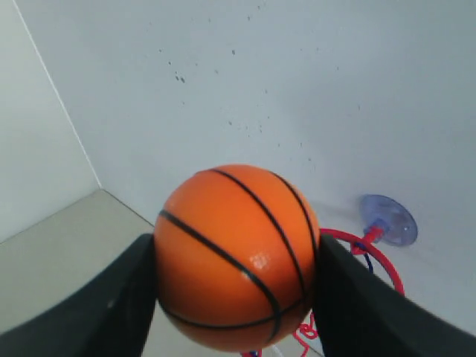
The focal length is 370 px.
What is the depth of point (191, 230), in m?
0.100
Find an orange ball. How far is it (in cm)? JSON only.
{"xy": [233, 256], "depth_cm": 9.7}
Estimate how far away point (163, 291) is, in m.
0.105
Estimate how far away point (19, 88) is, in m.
0.712
